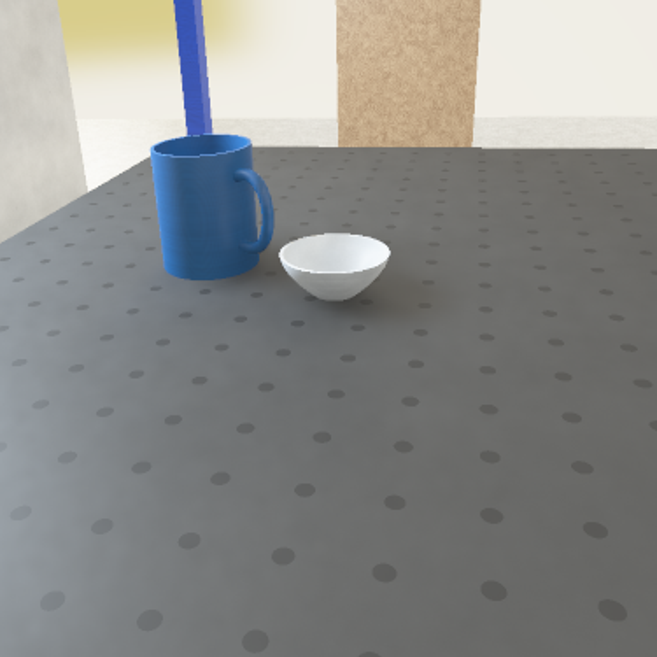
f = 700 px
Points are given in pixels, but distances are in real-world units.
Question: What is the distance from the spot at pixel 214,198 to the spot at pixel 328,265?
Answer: approximately 0.107 meters

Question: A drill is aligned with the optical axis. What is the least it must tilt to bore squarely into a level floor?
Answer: approximately 63°

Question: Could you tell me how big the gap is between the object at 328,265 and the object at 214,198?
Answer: approximately 0.013 meters

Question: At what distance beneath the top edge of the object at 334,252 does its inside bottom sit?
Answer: approximately 0.028 meters

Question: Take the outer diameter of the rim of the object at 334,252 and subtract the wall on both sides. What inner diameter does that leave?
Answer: approximately 0.080 meters

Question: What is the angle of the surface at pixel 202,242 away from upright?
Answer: approximately 0°

